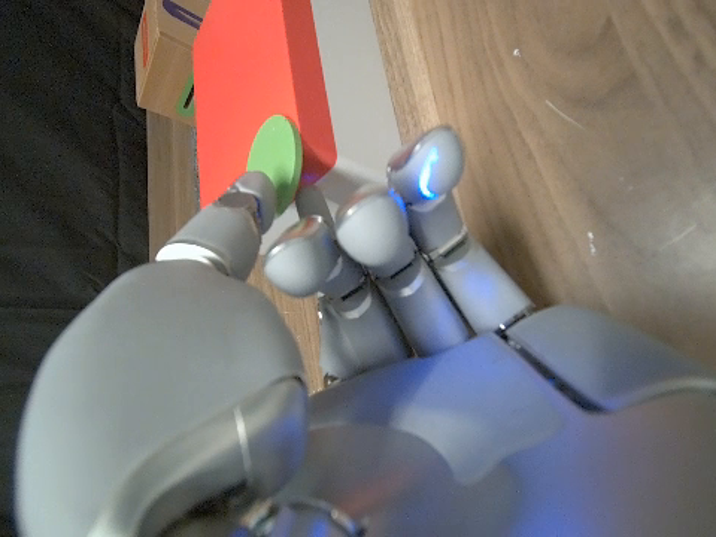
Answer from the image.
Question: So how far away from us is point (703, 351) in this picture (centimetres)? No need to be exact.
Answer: 11

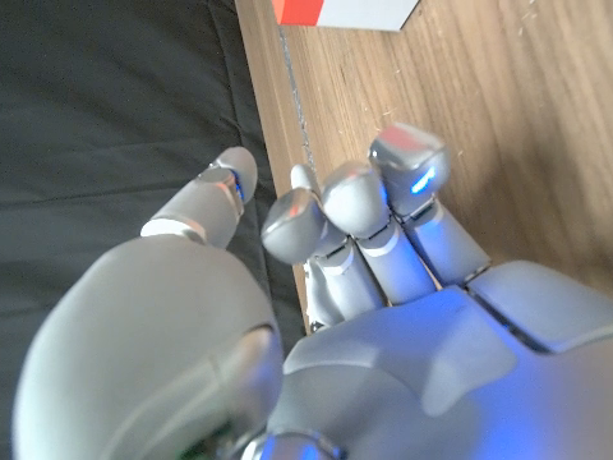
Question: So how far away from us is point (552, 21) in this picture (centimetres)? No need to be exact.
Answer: 11

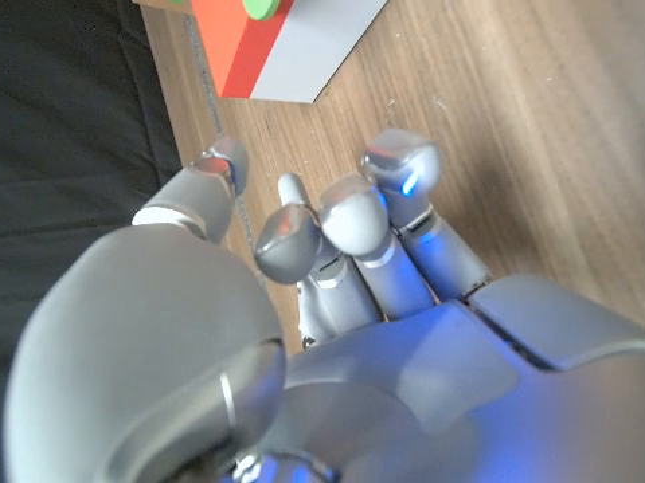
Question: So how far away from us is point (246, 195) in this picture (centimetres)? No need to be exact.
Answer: 41

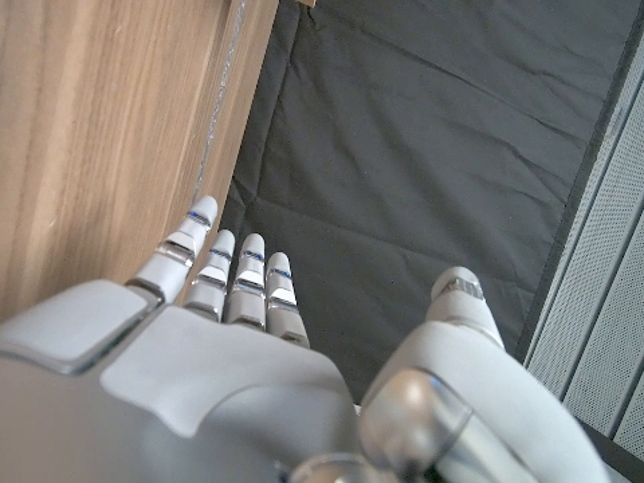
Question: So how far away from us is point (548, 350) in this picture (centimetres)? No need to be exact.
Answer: 153

